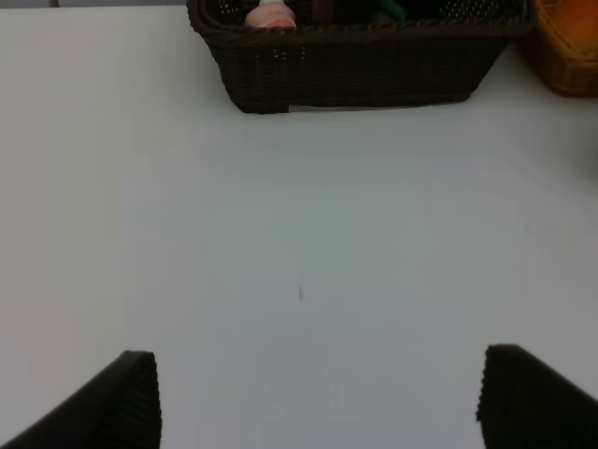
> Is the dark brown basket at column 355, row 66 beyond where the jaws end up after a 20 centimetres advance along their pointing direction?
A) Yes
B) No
A
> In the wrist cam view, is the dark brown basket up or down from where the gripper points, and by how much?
up: 0.8 centimetres
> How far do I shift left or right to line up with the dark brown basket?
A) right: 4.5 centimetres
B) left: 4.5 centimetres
A
